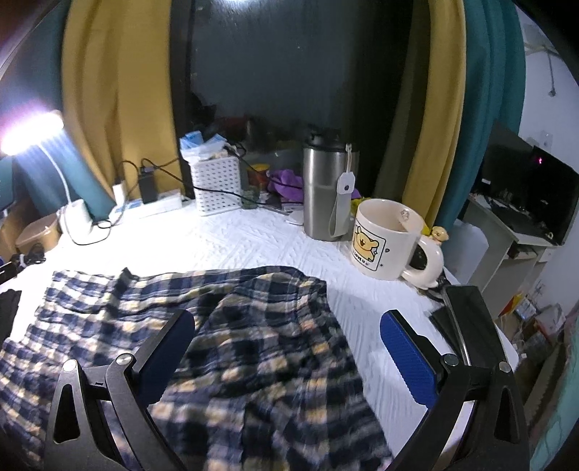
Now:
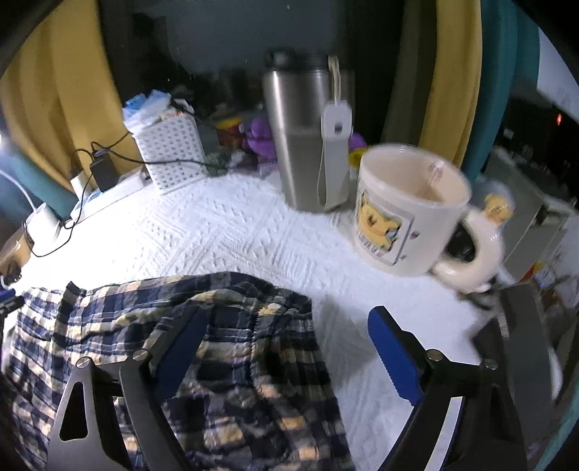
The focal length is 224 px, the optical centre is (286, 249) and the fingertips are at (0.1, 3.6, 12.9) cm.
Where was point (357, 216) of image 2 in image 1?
[353, 241]
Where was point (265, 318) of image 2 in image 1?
[304, 288]
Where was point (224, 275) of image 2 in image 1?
[275, 267]
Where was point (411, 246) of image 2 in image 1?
[386, 258]
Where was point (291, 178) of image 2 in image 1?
[312, 216]
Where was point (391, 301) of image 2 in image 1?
[375, 292]
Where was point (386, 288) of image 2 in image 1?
[372, 286]
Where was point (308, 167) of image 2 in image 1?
[324, 210]
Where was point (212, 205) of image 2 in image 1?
[249, 229]
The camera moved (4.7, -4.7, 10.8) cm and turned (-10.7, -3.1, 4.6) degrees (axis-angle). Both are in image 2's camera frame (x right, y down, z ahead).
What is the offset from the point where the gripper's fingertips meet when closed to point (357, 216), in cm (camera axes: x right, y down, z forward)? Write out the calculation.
Match in image 1: (353, 241)
Lens distortion: small
With the camera's turn undone = (353, 241) rotated by (10.7, 3.1, -4.6) degrees = (366, 192)
Shift in y = 192 - 216 = -24 px
Pixels from centre = 192 - 249 = -57 px
Depth = (focal length * move down - pixels from centre * move ahead) / shift = (224 * (-4.7) - (-57) * 10.8) / (-24) = (-1052.8 - (-615.6)) / (-24) = -437.2 / (-24) = 18.2 cm
Right of the camera: about 6.0 cm
Down from the camera: about -2.7 cm
From the fingertips = (right, down, depth) - fingertips = (6.0, -2.7, 18.2) - (0.1, 3.6, 12.9) = (5.9, -6.3, 5.3) cm
Between the fingers? no
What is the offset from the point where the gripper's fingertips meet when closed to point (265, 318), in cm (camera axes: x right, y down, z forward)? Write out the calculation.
Match in image 1: (304, 288)
Lens distortion: small
With the camera's turn undone = (304, 288) rotated by (10.7, 3.1, -4.6) degrees = (317, 244)
Shift in y = 244 - 318 = -74 px
Pixels from centre = 244 - 249 = -5 px
Depth = (focal length * move down - pixels from centre * move ahead) / shift = (224 * (-4.7) - (-5) * 10.8) / (-74) = (-1052.8 - (-54)) / (-74) = -998.8 / (-74) = 13.5 cm
Right of the camera = (x - centre x) * depth / focal length = (265 - 286) * 13.5 / 224 = -1.3 cm
Down from the camera = (y - centre y) * depth / focal length = (318 - 249) * 13.5 / 224 = 4.2 cm
From the fingertips = (right, down, depth) - fingertips = (-1.3, 4.2, 13.5) - (0.1, 3.6, 12.9) = (-1.4, 0.6, 0.6) cm
Between the fingers? yes
